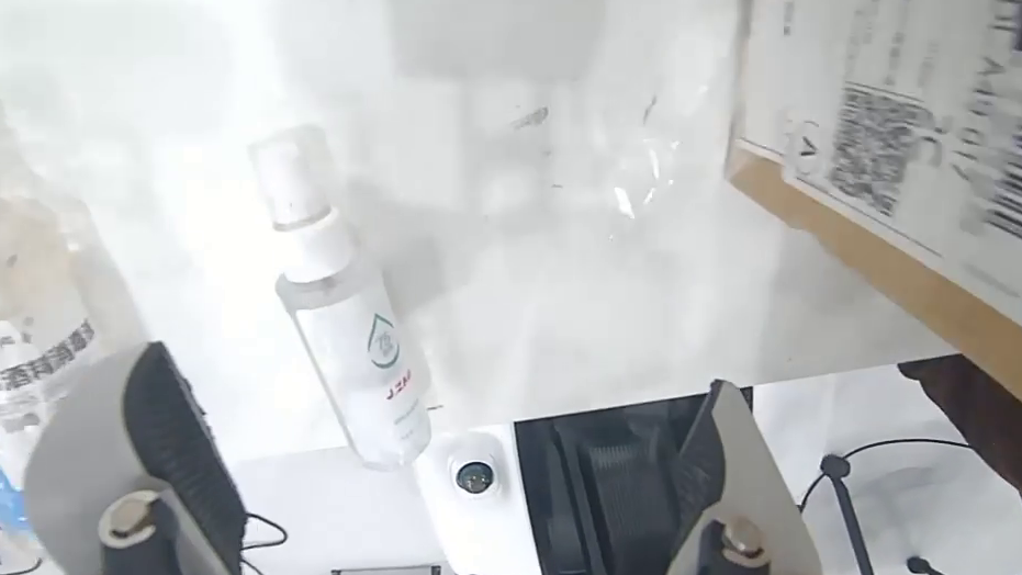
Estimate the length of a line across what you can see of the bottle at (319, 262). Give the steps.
True size: about 14.4 cm
Edge pixels: (268, 139), (405, 464)
Size in the image = sqrt((405 - 268)^2 + (464 - 139)^2) = 353 px
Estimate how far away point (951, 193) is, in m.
0.111
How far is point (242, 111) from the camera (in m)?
0.185
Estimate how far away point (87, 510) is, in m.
0.080
